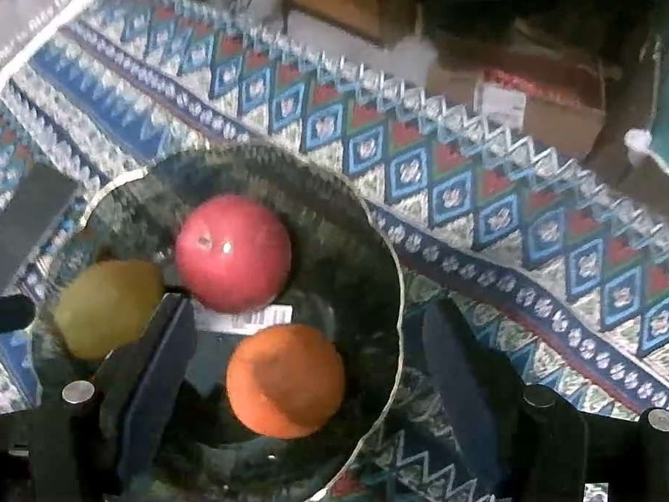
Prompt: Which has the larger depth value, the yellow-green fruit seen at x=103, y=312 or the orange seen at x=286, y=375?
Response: yellow-green fruit

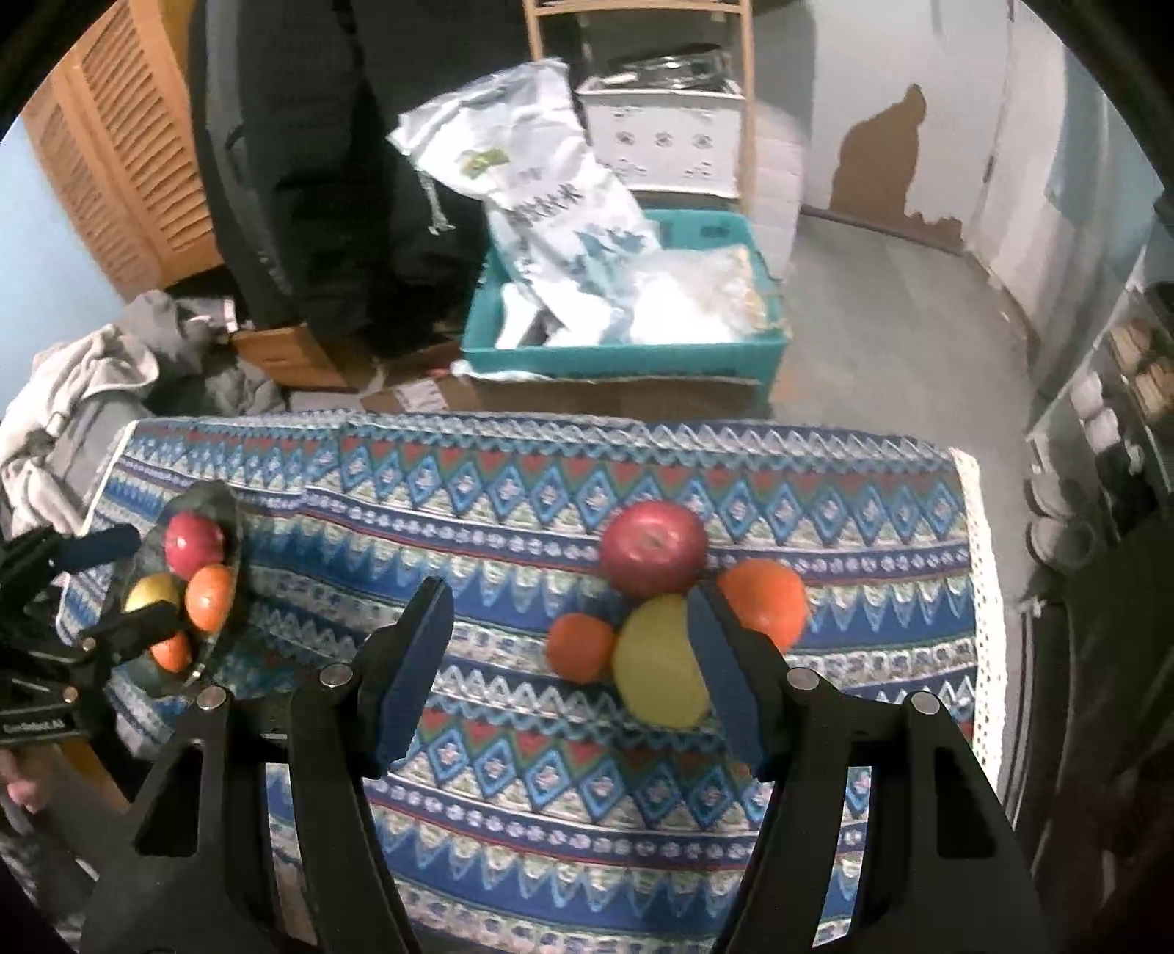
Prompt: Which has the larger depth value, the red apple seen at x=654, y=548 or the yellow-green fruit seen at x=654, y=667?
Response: red apple

